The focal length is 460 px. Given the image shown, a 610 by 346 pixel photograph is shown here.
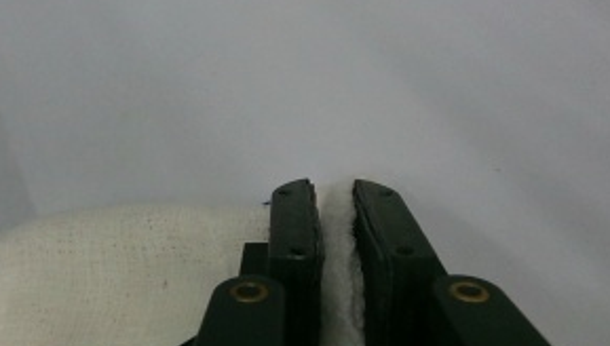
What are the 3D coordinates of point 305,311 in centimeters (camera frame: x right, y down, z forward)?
(0.0, 2.2, 7.3)

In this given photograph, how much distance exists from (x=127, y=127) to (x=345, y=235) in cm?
8.7

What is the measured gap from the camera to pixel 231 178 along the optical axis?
130 mm

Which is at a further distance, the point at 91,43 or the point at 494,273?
the point at 91,43

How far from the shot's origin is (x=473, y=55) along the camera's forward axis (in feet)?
0.467

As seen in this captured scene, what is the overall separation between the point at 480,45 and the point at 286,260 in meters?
0.106

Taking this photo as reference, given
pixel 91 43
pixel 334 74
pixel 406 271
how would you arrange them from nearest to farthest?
pixel 406 271
pixel 334 74
pixel 91 43

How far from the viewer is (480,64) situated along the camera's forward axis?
141 millimetres

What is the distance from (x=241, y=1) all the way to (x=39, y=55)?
0.078 m

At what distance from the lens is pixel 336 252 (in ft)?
0.299

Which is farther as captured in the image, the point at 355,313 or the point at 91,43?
the point at 91,43

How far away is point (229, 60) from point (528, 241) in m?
0.106

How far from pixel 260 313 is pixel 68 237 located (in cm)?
5.3

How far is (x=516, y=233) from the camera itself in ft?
0.369

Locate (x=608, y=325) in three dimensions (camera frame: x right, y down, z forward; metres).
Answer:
(0.066, 0.033, 0.100)

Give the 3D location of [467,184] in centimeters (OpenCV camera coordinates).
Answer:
(4.2, 0.3, 12.1)

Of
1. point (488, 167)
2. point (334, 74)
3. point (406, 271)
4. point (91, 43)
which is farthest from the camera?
point (91, 43)

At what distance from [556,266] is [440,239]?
0.087ft

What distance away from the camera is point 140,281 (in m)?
0.090

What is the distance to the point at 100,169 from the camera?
0.452 feet

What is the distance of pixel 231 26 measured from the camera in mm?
163

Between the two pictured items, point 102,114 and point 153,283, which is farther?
point 102,114

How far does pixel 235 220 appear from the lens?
0.317 feet
